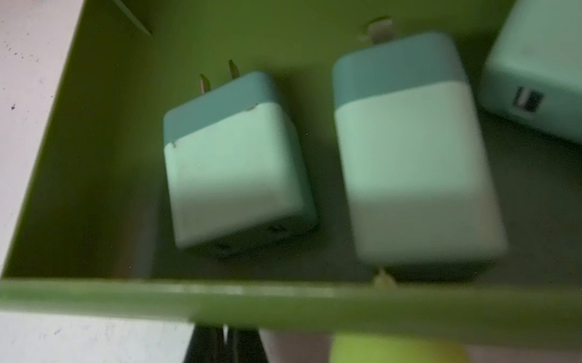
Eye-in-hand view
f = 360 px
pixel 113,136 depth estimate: 12.2 centimeters
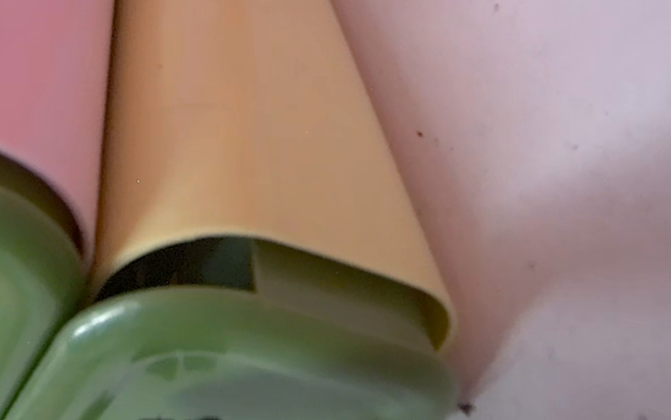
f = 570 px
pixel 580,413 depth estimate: 10.7 centimeters
